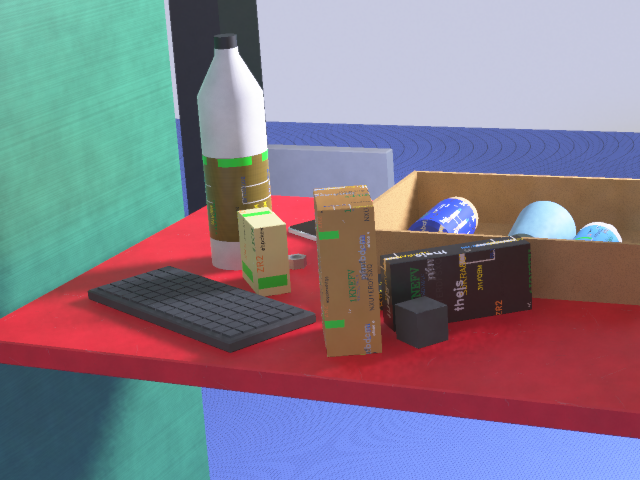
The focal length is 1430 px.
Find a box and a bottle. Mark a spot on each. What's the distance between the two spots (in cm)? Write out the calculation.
Box: at (264, 251), depth ≈ 180.3 cm
Bottle: at (232, 149), depth ≈ 188.6 cm
Gap in the image plane ≈ 14.1 cm
Depth gap = 188.6 − 180.3 = 8.3 cm
Total distance = √(gap in the image plane² + depth gap²) = √(14.1² + 8.3²) = 16.4 cm
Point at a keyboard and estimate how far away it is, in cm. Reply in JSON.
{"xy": [202, 308], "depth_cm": 174.2}
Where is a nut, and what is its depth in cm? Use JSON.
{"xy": [297, 261], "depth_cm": 191.8}
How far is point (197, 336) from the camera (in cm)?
167.6
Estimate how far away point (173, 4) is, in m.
4.45
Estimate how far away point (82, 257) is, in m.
2.13
